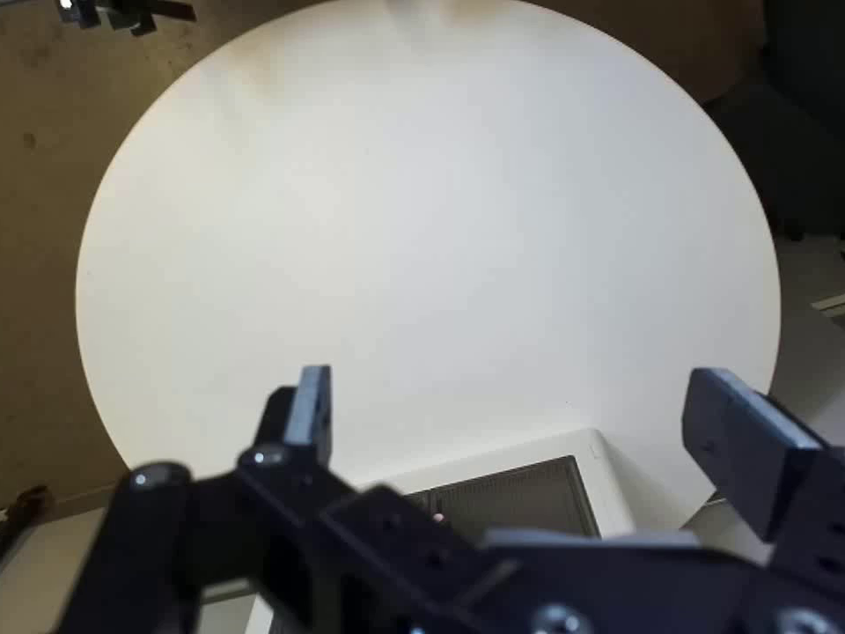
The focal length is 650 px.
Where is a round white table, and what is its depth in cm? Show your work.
Location: (427, 228)
Edges: (93, 202), (779, 296)
Apparent span = √((779 − 93)² + (296 − 202)²) = 692 px
Actual span ≈ 85.1 cm
Depth = focal length × actual span / apparent span = 650 × 85.1 / 692 = 79.9 cm
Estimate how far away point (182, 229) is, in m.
0.803
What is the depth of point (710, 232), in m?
0.763
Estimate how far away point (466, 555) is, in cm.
8.6
